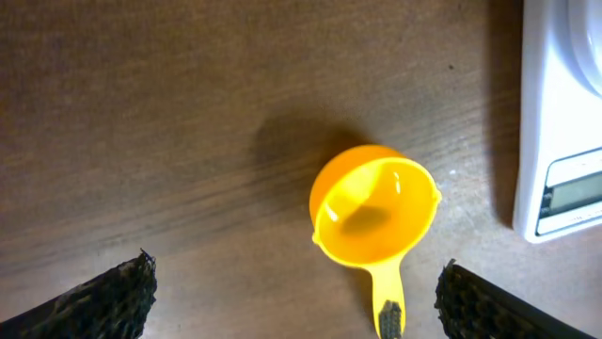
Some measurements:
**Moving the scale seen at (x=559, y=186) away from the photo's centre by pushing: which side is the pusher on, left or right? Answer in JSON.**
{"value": "left"}

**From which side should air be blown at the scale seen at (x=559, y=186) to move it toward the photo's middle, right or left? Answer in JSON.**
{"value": "right"}

